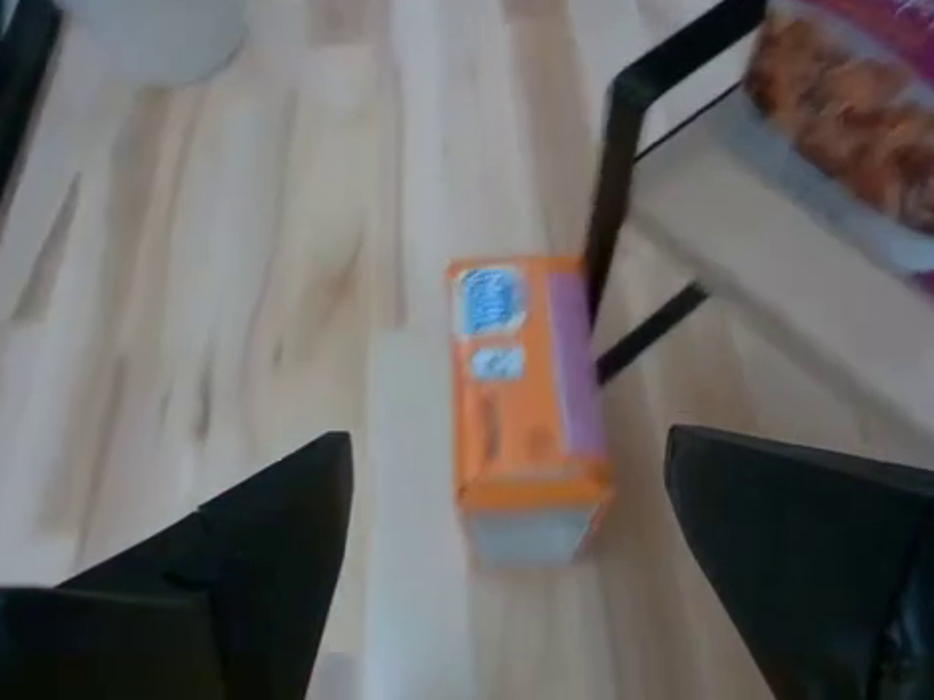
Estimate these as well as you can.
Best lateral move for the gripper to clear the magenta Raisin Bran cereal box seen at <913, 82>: left.
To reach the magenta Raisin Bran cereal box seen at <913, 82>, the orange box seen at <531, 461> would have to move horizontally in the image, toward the right.
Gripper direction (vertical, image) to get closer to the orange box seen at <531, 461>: down.
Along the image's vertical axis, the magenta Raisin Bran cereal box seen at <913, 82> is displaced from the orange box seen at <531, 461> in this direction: up.
